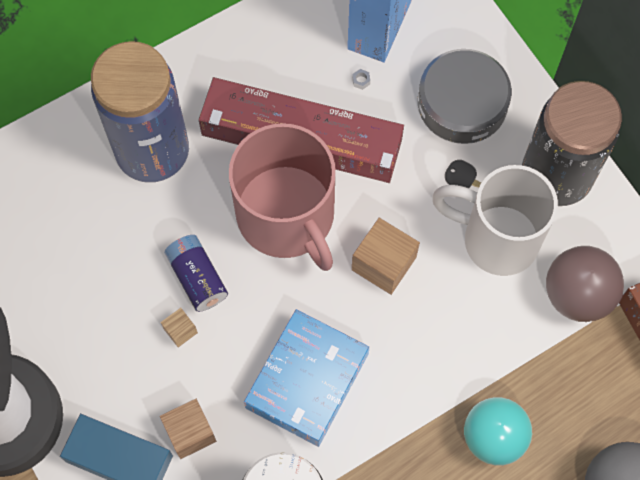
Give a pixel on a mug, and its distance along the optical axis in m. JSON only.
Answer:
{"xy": [284, 189], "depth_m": 1.180}

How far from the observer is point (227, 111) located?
1171mm

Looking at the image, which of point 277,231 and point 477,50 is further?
point 477,50

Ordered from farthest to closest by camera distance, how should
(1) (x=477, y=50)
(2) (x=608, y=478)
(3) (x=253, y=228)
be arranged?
(1) (x=477, y=50) → (3) (x=253, y=228) → (2) (x=608, y=478)

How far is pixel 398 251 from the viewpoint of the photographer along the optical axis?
1.119m

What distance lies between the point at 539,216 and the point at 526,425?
0.191 m

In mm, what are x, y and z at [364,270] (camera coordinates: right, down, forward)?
(39, 27, 1134)

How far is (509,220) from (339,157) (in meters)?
0.165

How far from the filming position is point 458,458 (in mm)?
1102

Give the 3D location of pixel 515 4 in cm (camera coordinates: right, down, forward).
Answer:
(35.2, -42.4, 231.6)

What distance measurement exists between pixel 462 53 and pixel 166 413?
0.427 meters

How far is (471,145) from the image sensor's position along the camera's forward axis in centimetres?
119.9

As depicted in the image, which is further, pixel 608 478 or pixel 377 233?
pixel 377 233

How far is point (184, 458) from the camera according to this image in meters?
1.101

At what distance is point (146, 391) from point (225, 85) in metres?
0.287

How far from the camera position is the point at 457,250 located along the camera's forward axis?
1164 mm

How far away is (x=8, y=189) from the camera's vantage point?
3.886 feet

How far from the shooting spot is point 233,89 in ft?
3.866
